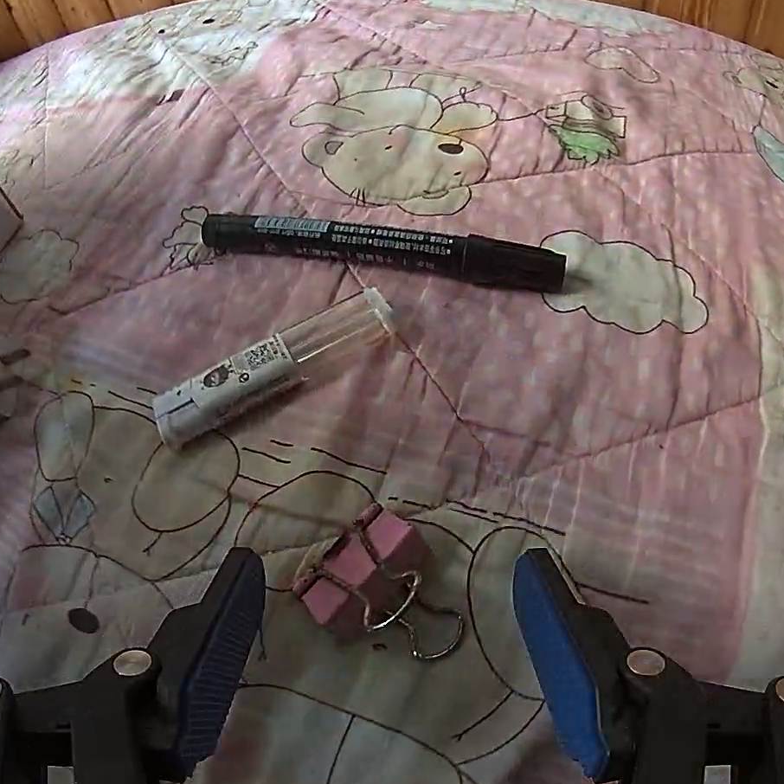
Input: Estimate the camera's range to the black marker at 485,261.
Output: 6.5 inches.
Input: width of the pink clip at 351,593?
Output: 1.3 inches
Input: which is deeper the small white tube at 312,351 or the pink clip at 351,593
Output: The small white tube is deeper.
Input: Next: overall length of the small white tube at 312,351.
Output: Roughly 3.2 inches at its longest.
